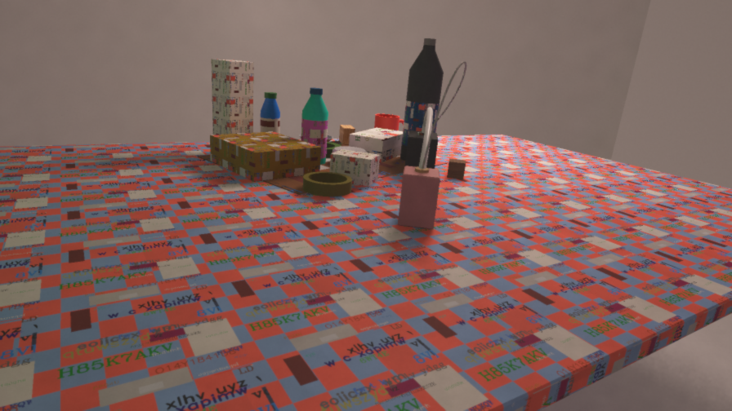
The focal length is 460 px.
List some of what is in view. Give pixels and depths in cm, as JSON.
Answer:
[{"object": "cube", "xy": [456, 169], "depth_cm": 108.5}, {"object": "box", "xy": [232, 96], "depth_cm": 105.4}, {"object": "bottle", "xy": [315, 121], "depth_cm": 106.8}]

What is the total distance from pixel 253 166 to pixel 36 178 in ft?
1.253

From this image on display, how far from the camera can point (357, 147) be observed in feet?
3.933

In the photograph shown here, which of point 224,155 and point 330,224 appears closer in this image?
point 330,224

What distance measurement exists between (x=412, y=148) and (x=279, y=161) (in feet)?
0.996

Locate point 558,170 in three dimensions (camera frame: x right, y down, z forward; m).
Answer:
(0.537, -0.099, 1.287)

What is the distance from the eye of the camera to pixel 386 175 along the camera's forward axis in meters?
1.056

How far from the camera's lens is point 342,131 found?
1.377 m

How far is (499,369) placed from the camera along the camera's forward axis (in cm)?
41.4

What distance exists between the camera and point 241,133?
1.085m

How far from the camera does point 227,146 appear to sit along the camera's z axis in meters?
0.980

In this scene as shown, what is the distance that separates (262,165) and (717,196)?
1.099 meters

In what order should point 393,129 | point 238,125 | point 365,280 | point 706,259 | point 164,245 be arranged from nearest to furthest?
point 365,280 → point 164,245 → point 706,259 → point 238,125 → point 393,129

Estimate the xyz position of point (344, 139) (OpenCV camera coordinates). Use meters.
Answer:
(-0.065, -0.196, 1.375)

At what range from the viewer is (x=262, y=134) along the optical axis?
1.087 metres

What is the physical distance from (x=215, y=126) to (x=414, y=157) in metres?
0.482

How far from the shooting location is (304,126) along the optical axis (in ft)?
3.544

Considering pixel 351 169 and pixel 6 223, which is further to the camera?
pixel 351 169
